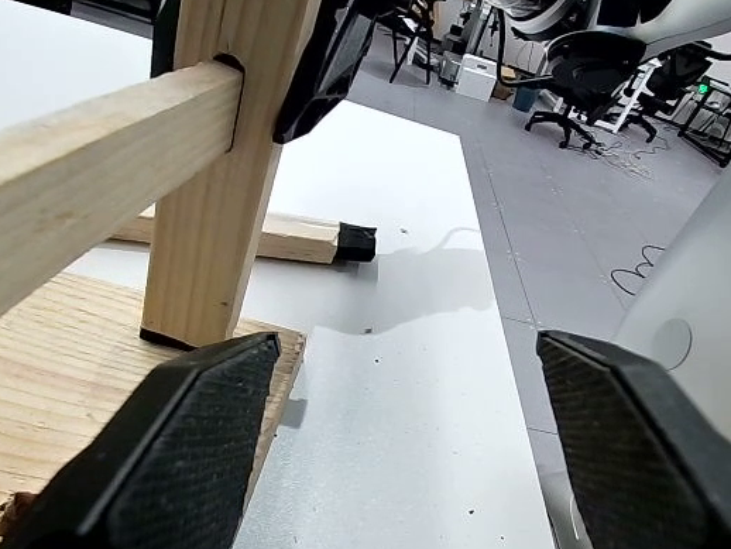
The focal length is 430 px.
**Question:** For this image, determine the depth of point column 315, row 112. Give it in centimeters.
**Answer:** approx. 18.1 cm

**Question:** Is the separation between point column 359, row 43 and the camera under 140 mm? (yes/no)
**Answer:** no

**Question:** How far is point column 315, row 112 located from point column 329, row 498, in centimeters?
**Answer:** approx. 16.5 cm

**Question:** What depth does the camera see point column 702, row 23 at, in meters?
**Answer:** approx. 0.265 m

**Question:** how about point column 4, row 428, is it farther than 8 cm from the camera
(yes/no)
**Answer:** yes

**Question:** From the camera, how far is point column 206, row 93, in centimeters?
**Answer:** approx. 14.4 cm

